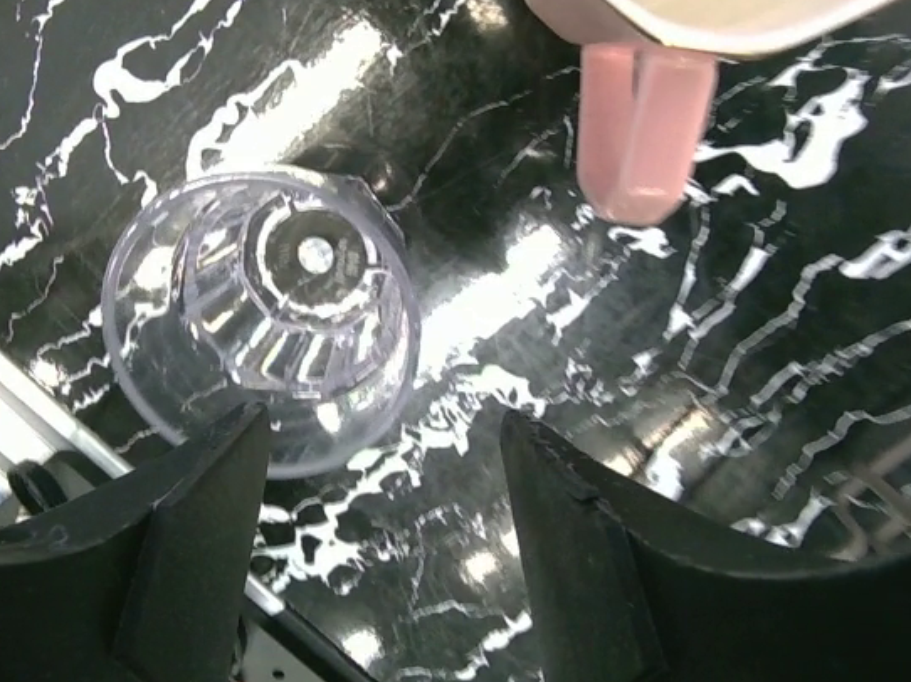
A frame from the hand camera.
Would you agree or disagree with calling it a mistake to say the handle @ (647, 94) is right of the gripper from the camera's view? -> Disagree
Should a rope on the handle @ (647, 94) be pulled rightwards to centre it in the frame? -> No
